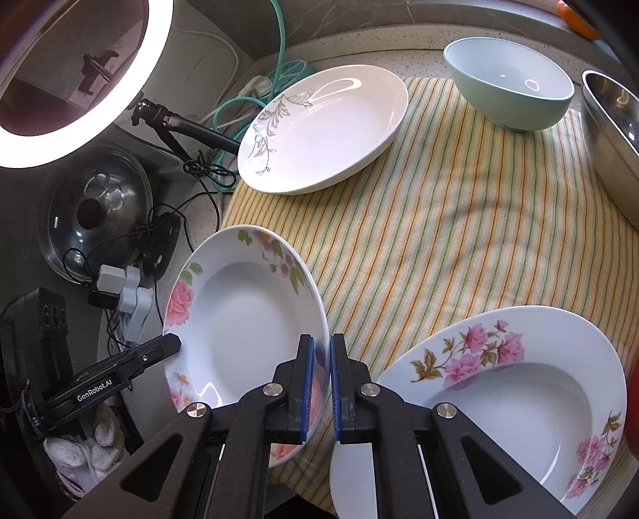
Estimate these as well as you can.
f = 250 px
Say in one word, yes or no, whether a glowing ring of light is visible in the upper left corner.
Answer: Yes
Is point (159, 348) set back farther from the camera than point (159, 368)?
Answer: No
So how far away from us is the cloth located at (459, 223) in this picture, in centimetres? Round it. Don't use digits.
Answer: Fourteen centimetres
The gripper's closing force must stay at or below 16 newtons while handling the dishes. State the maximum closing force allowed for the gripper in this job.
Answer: The maximum closing force allowed is 16 newtons.
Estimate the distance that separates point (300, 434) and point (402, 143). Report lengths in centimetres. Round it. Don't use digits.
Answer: Twenty-one centimetres
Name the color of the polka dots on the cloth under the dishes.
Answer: No polka dots; it's striped.
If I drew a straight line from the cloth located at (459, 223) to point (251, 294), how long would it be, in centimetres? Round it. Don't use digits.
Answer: Sixteen centimetres
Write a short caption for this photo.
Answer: A black gripper reaches over floral plates and bowls set out on a counter.
